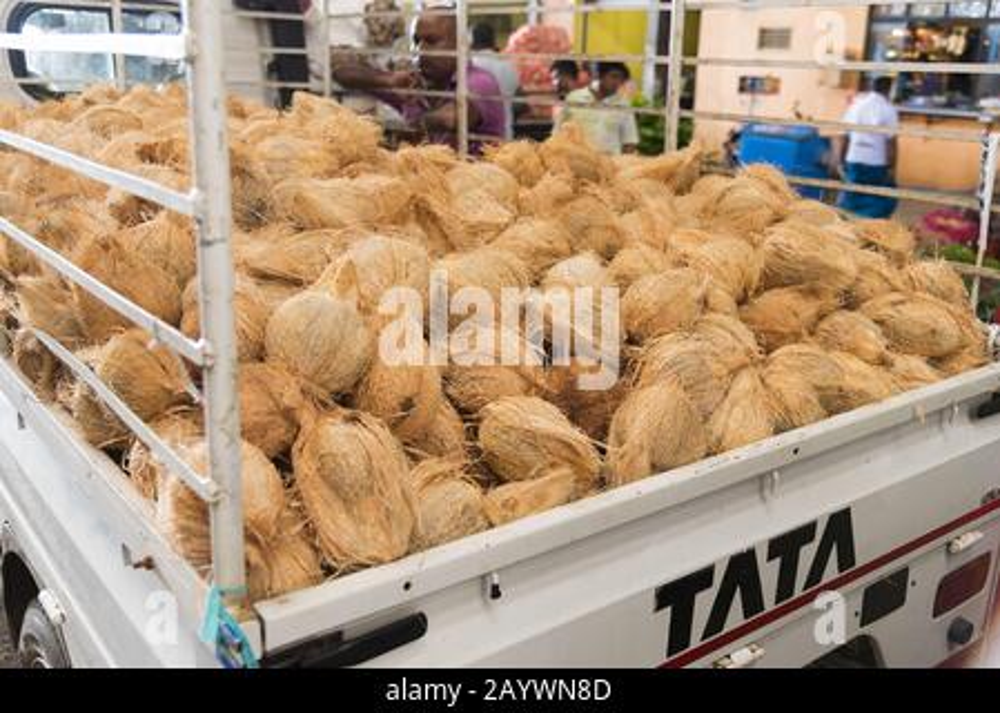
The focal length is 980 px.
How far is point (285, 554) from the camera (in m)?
1.597
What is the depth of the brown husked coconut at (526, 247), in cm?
275.8
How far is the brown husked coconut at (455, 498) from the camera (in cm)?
181.2
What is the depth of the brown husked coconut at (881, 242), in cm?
330.7
